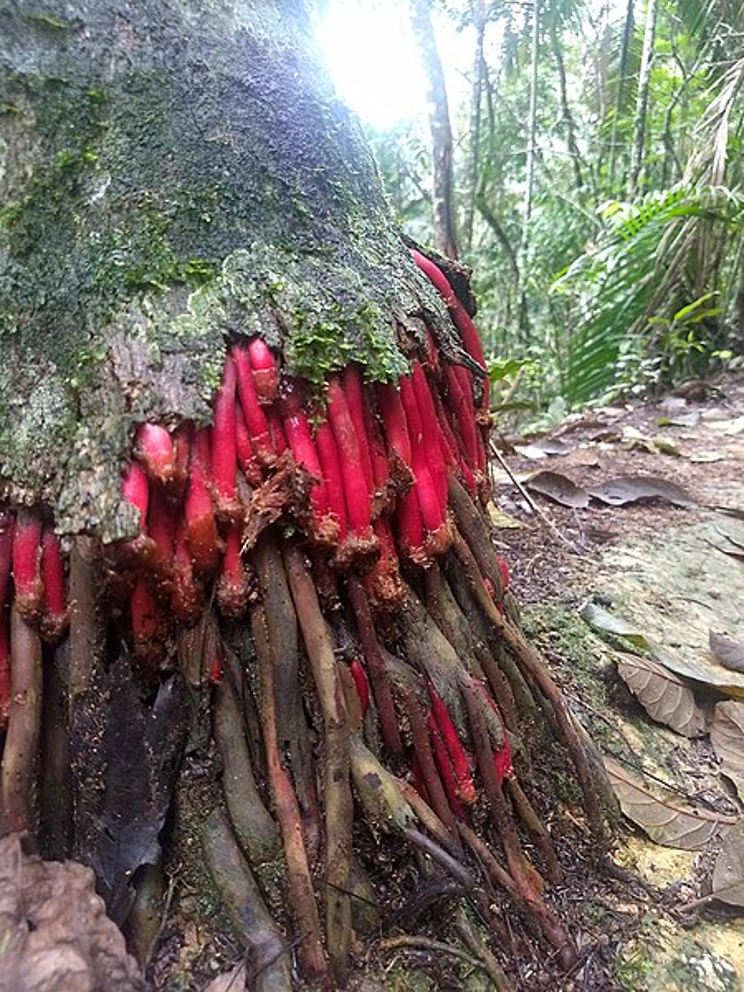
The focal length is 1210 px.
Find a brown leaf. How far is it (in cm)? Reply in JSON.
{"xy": [663, 814], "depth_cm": 83.1}
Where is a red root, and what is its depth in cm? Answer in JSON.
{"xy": [351, 470], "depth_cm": 71.1}
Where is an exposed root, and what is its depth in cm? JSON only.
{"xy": [334, 758], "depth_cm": 69.2}
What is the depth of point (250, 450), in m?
0.687
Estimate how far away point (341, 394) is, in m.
0.712
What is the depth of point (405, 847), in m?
0.706
